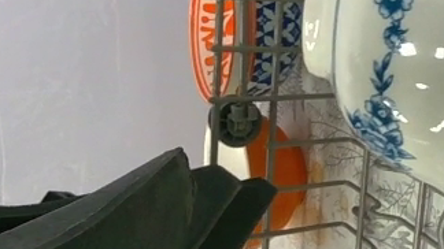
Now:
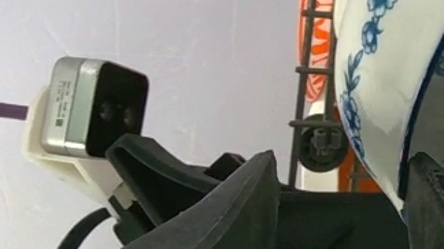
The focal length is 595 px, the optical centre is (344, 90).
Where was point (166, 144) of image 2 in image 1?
[55, 183]
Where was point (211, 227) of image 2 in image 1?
on the gripper
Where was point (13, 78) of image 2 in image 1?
out of view
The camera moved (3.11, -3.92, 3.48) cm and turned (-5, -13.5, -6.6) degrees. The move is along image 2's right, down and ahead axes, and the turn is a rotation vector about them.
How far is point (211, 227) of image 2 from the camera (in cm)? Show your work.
Same point in image 1: it moves with the camera, so can't triangulate
Estimated depth ≈ 9.2 cm
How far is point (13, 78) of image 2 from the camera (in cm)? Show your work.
Same point in image 1: out of view, so can't triangulate
Estimated depth ≈ 51.8 cm
